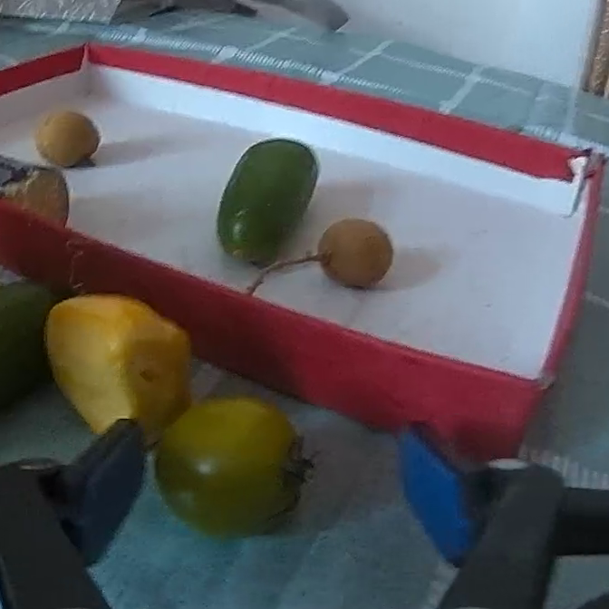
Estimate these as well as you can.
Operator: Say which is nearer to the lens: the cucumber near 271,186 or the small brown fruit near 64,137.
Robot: cucumber
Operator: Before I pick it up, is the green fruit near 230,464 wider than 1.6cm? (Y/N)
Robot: Y.
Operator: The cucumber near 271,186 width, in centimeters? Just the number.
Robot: 3.2
